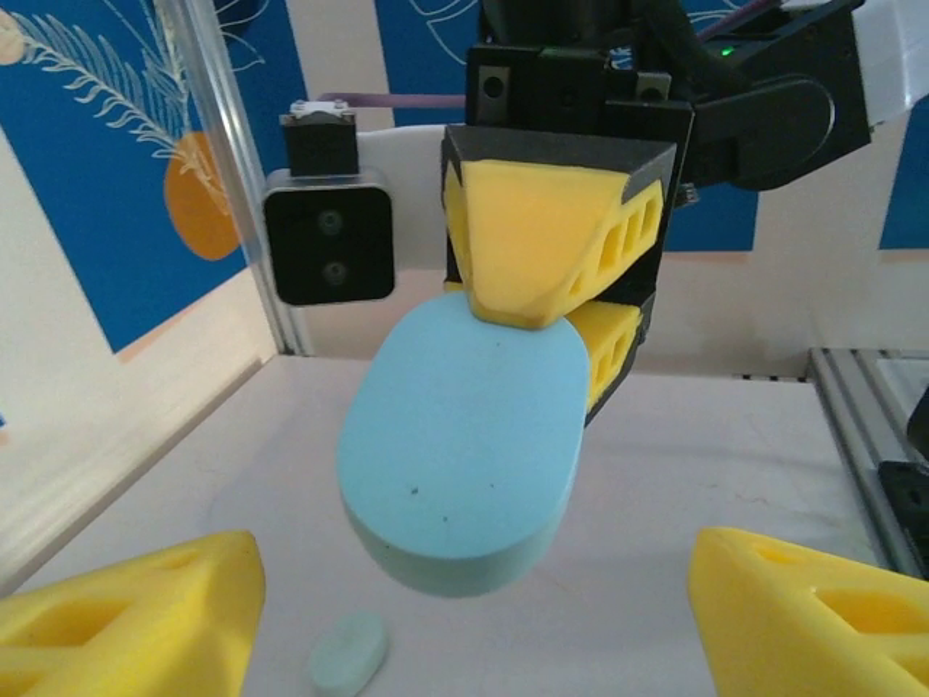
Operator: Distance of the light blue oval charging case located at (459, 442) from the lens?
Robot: About 9.1 centimetres from the camera.
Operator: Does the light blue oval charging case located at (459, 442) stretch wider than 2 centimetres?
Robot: yes
